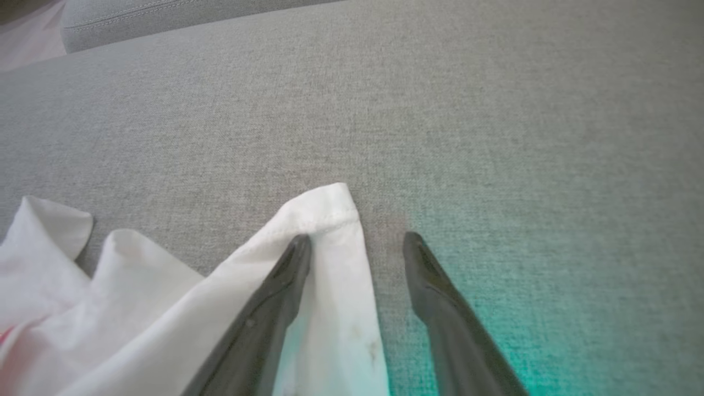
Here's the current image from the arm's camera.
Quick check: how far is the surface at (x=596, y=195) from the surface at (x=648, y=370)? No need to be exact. approximately 6 centimeters
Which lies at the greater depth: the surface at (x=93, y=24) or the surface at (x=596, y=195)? the surface at (x=93, y=24)
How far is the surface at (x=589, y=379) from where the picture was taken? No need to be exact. approximately 8 centimeters
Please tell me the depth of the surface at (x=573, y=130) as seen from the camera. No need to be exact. approximately 11 centimeters
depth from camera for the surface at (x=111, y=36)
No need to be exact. approximately 36 centimeters
